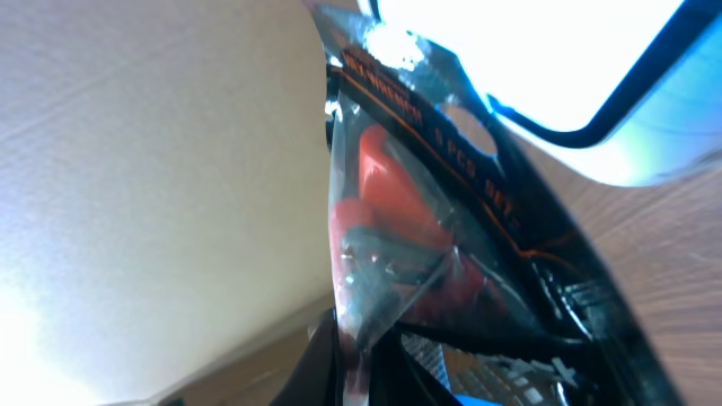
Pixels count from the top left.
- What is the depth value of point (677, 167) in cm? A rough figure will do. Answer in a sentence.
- The scene depth at point (677, 167) is 9 cm.
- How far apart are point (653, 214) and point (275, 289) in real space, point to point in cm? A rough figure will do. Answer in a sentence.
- Going straight from point (653, 214) to point (275, 289) covers 60 cm.
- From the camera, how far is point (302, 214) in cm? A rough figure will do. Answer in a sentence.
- From the viewpoint of this photo, point (302, 214) is 44 cm away.
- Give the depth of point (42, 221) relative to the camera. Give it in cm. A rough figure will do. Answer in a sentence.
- The distance between the lens and point (42, 221) is 25 cm.
